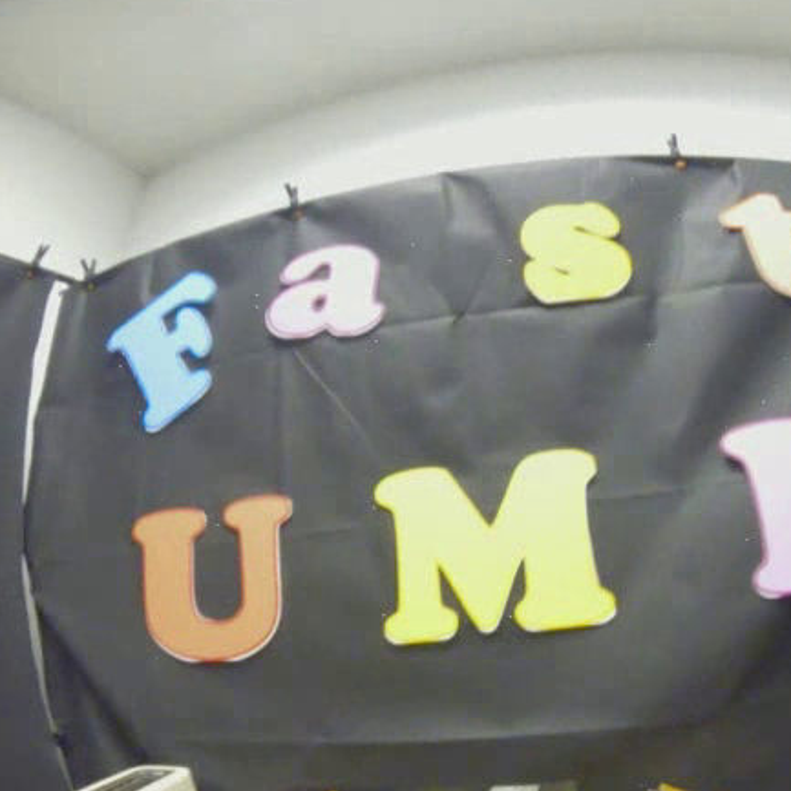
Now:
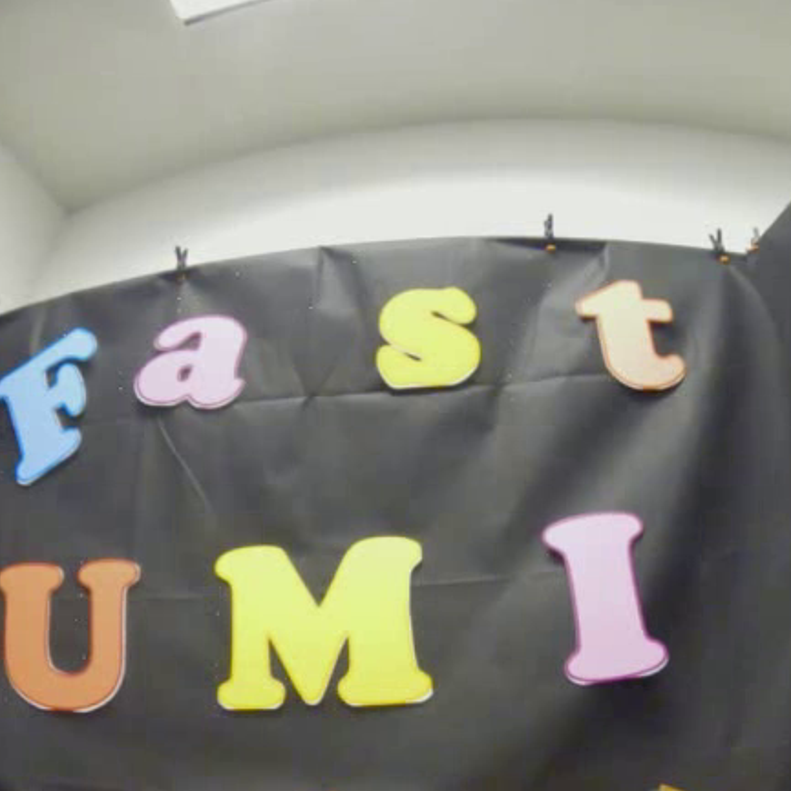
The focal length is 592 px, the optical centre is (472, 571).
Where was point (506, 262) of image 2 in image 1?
[639, 178]
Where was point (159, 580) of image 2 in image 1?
[314, 513]
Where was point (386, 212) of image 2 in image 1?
[498, 138]
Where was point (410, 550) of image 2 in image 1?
[583, 463]
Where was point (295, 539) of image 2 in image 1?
[458, 459]
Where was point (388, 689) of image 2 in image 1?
[569, 611]
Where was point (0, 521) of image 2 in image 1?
[131, 472]
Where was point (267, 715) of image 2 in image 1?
[438, 647]
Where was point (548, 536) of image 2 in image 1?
[726, 443]
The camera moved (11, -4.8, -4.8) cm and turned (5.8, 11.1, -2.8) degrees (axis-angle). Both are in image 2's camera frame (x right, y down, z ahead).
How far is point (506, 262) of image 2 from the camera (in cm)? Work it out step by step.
Same point in image 1: (639, 178)
Lens distortion: too large to triangulate
Depth ~ 109.0 cm
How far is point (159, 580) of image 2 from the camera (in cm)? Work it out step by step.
Same point in image 1: (314, 513)
Lens distortion: too large to triangulate
Depth ~ 91.6 cm
